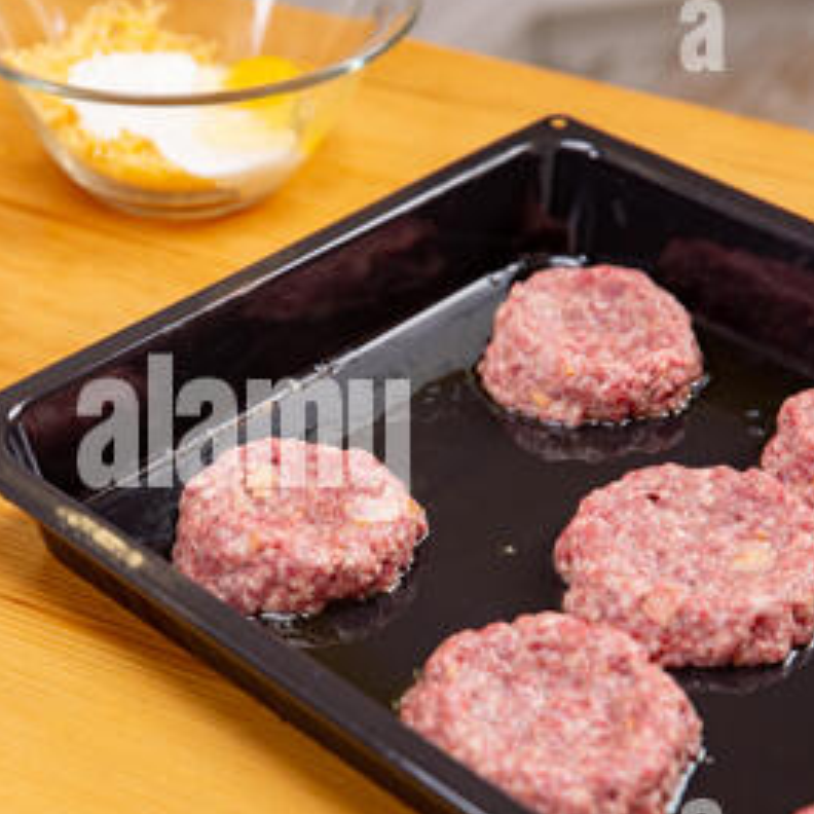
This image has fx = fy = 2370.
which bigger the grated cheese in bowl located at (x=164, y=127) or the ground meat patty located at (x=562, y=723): the grated cheese in bowl
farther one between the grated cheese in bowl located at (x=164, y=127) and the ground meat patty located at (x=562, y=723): the grated cheese in bowl
